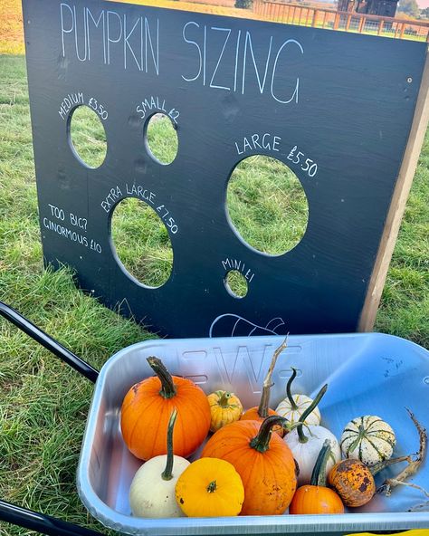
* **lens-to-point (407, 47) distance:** 1.83 m.
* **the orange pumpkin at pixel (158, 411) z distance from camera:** 1.85 m.
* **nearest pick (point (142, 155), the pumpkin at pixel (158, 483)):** The pumpkin at pixel (158, 483).
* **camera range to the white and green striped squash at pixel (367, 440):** 1.89 m.
